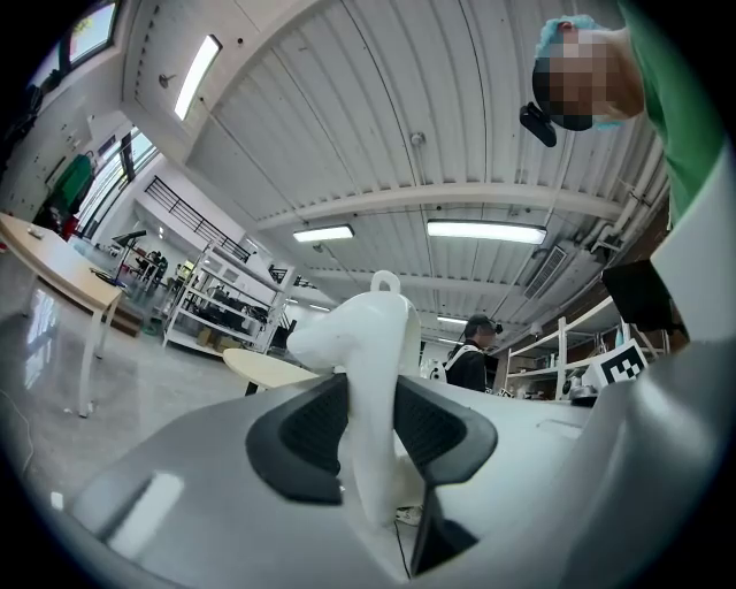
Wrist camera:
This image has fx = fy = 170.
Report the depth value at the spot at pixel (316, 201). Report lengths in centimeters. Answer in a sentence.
The spot at pixel (316, 201) sits 235.1 centimeters from the camera.
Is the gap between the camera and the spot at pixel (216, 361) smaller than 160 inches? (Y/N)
Y
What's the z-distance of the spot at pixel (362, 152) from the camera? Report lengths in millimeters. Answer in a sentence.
The distance between the lens and the spot at pixel (362, 152) is 1496 millimeters.
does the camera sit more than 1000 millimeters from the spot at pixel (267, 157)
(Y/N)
Y
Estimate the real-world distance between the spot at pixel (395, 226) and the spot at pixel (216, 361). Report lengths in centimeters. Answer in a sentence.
Measured point to point, the spot at pixel (395, 226) and the spot at pixel (216, 361) are 391.7 centimeters apart.
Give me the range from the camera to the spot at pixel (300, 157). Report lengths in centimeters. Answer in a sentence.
Looking through the camera, the spot at pixel (300, 157) is about 168.7 centimeters away.
